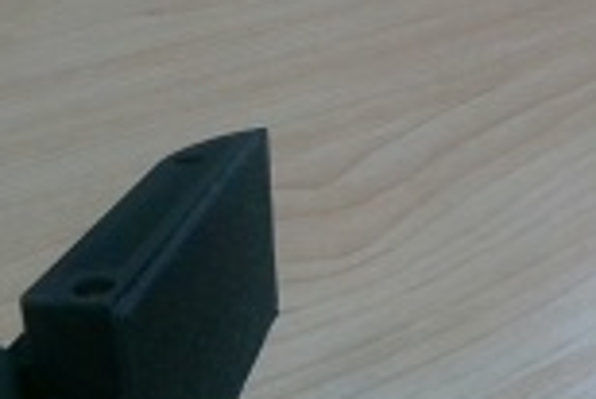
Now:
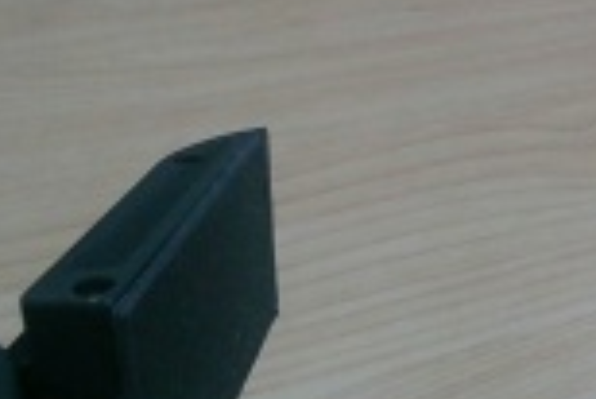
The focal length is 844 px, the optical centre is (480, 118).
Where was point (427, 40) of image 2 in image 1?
[159, 55]
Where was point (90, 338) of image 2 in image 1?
on the gripper
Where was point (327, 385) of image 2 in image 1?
out of view
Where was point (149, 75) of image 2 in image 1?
out of view
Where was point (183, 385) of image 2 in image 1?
on the gripper
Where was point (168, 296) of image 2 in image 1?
on the gripper
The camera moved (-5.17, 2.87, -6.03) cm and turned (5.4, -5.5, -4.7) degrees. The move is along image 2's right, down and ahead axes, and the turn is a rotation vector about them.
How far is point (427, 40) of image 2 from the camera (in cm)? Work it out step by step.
In image 1: (159, 55)
Lens distortion: small
Corrected for the turn = (159, 55) rotated by (-5.4, 5.5, 4.7) degrees = (252, 113)
Parallax in x = 252 - 427 = -175 px
Pixels from centre = 252 - 480 = -228 px
Depth = (focal length · move right - pixels from centre · move ahead) / parallax = (844 · (-5.17) - (-228) · (-6.03)) / (-175) = (-4363.48 - 1374.84) / (-175) = -5738.32 / (-175) = 32.8 cm
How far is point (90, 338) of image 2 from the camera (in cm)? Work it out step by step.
In image 1: it moves with the camera, so can't triangulate
Depth ≈ 6.4 cm
